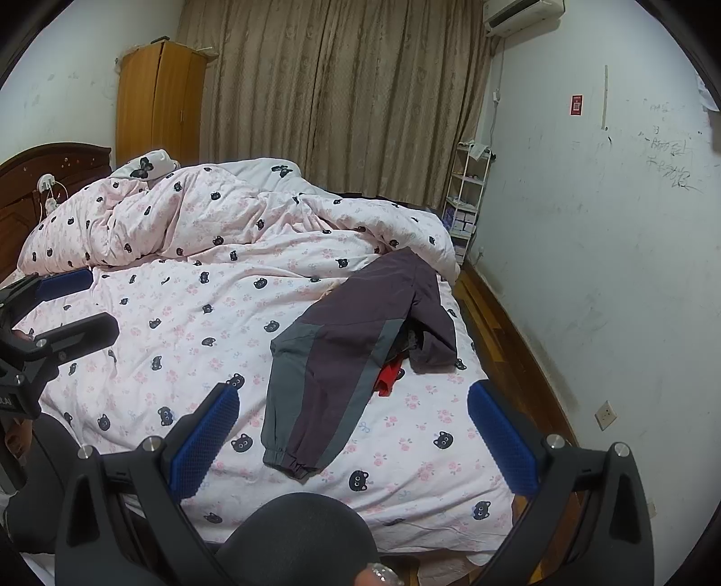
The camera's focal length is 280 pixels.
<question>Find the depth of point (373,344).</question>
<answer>approximately 47.6 cm</answer>
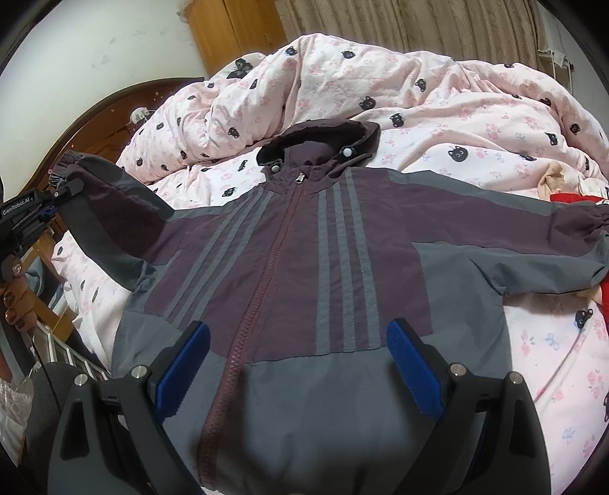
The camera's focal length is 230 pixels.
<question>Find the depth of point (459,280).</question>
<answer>approximately 14.7 cm</answer>
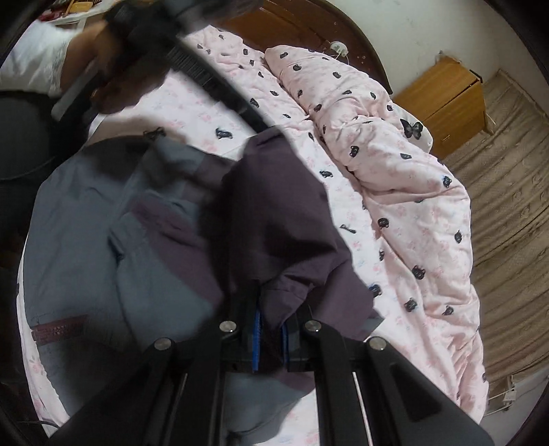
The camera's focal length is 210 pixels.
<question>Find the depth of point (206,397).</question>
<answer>approximately 4.5 cm</answer>
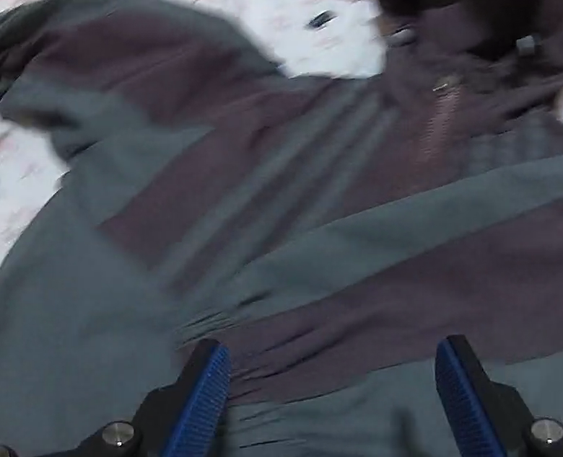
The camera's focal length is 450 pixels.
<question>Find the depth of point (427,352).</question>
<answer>approximately 19.4 cm</answer>
